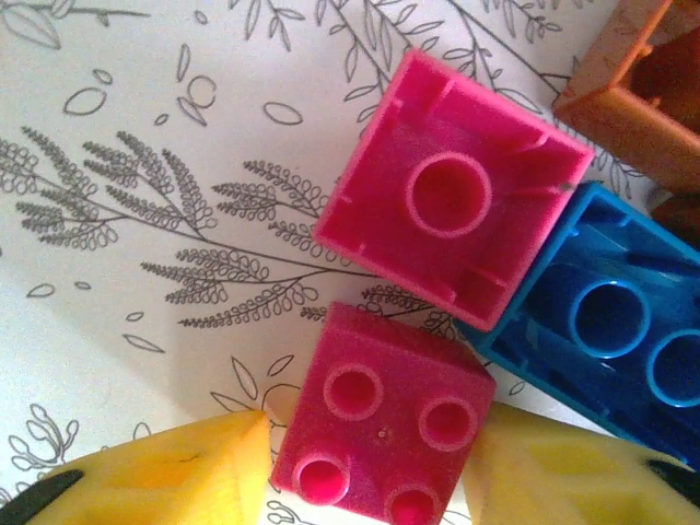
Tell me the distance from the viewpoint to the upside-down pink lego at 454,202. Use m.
About 0.074 m.
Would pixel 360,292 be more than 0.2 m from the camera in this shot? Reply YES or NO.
NO
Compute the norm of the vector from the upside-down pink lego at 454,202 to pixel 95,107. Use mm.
Best guess: 73 mm.
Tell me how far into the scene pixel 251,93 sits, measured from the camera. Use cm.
Estimated at 8.4 cm.
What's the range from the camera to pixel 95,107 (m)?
Its depth is about 0.085 m.
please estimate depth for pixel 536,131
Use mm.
Maybe 63 mm.
